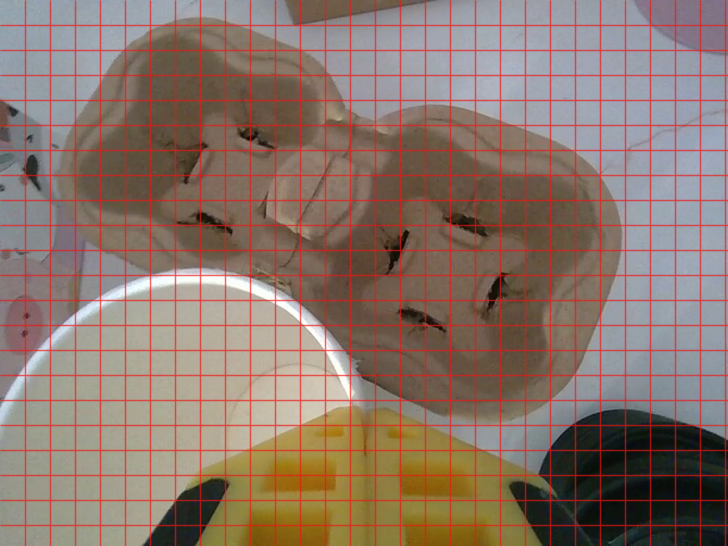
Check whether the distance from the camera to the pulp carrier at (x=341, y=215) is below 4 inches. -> no
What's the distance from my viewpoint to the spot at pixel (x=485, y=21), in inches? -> Looks like 10.4 inches.
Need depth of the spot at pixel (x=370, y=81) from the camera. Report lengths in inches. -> Roughly 10.4 inches.
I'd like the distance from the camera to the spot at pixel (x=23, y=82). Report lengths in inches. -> The camera is 11.5 inches from the spot at pixel (x=23, y=82).
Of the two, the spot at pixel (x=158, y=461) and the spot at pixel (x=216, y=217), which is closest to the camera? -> That would be the spot at pixel (x=158, y=461).
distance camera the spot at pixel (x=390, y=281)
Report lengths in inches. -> Around 7.7 inches.
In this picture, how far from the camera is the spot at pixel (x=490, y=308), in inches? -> It's about 7.4 inches away.
